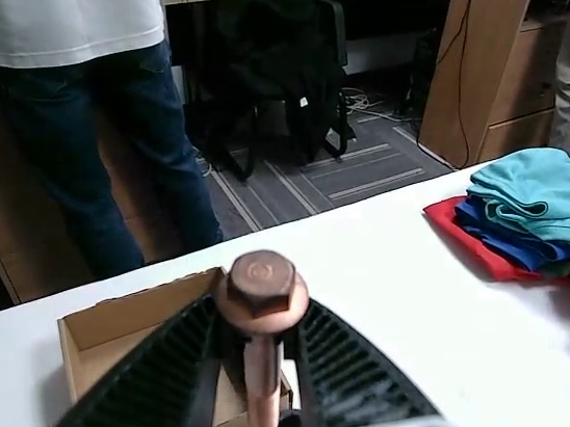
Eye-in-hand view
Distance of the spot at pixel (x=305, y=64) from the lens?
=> The depth is 186.5 cm.
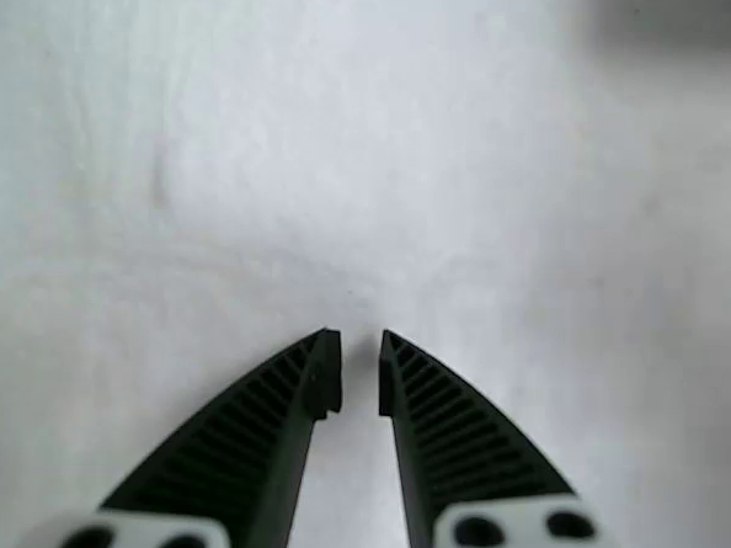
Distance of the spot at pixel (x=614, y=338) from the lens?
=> The depth is 16.9 cm.
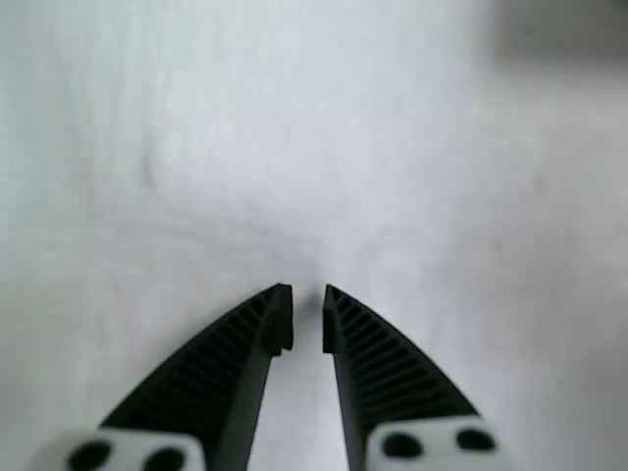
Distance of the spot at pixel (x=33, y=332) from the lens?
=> The depth is 15.1 cm.
